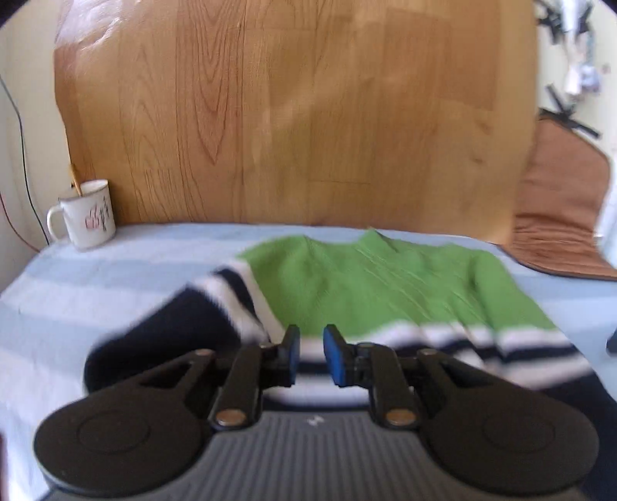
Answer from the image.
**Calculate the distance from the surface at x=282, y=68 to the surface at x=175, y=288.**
I'd say 28.8 centimeters.

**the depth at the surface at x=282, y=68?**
Estimated at 29.8 centimeters.

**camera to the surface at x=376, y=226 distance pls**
That's 42.8 centimeters.

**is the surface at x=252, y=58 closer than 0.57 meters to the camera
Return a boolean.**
True

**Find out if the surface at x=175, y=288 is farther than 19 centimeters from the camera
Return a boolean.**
True

